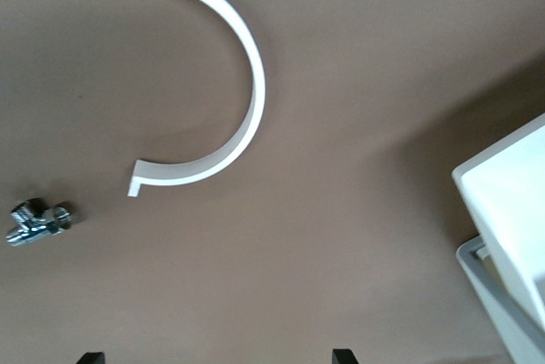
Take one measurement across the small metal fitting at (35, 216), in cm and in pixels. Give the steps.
Real size ≈ 3.6 cm
Edges: (30, 200), (42, 237)
Apparent size = √((42 − 30)² + (237 − 200)²) = 39 px
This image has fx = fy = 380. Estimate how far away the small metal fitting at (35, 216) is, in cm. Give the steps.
Depth = focal length × real size / apparent size = 380 × 3.6 / 39 = 35.1 cm
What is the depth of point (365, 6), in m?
0.281
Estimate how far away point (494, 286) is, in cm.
38.3
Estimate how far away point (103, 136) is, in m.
0.323
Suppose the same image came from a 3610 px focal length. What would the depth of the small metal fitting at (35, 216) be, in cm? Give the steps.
Depth = focal length × real size / apparent size = 3610 × 3.6 / 39 = 333.2 cm
